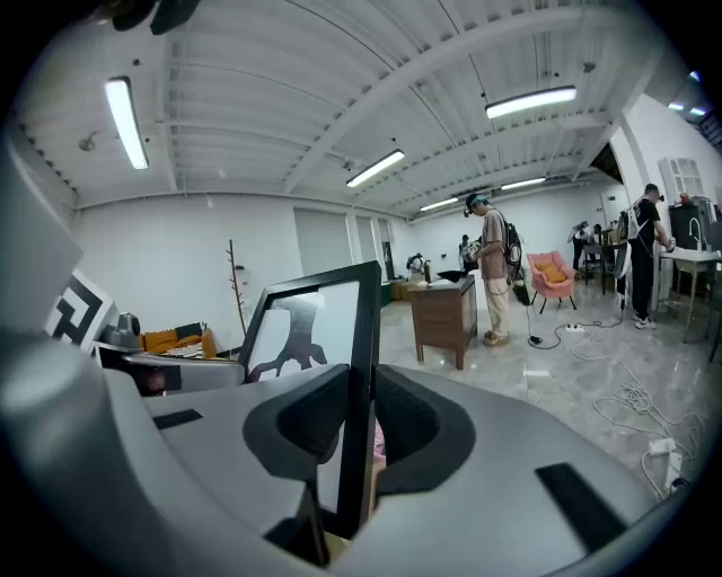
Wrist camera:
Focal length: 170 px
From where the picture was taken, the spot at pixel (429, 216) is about 4.7 meters away.
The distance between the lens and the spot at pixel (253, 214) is 2.7 meters.
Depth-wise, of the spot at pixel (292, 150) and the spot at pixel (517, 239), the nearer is the spot at pixel (517, 239).
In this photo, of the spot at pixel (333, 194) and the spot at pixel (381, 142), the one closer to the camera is the spot at pixel (381, 142).
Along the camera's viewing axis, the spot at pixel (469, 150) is 2.2 meters out.
